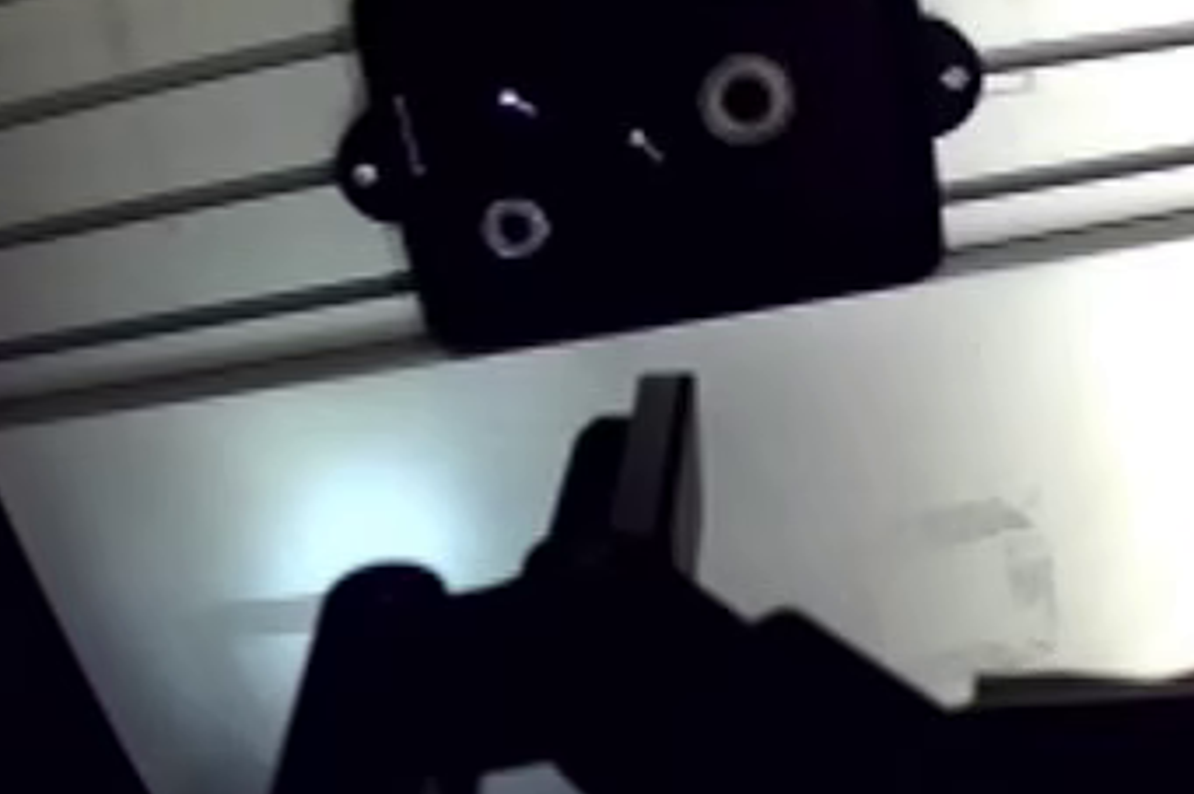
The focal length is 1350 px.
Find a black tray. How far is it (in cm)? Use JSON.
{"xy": [821, 222], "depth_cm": 50.5}
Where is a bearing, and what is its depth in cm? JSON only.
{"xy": [744, 103], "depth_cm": 48.7}
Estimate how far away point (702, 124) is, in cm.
48.8
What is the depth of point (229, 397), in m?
0.514
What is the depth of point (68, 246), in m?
0.496
